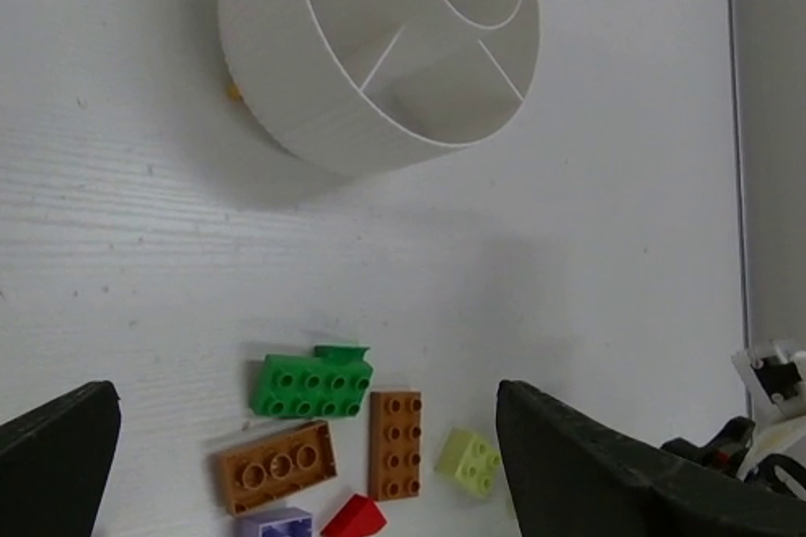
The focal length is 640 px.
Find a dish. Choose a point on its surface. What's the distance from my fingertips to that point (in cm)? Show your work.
Where the fingertips would meet: pixel (302, 395), depth ≈ 14.9 cm
Dish: pixel (372, 41), depth ≈ 27.8 cm
Ahead = object depth − fingertip depth = 27.8 − 14.9 = 12.9 cm
Right of the fingertips ≈ 2.6 cm
Down from the fingertips ≈ -14.1 cm
Total distance = √(ahead² + right² + down²) = √(12.9² + 2.6² + (-14.1)²) = 19.3 cm
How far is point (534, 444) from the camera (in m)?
0.125
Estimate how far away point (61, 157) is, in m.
0.282
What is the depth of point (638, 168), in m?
0.544
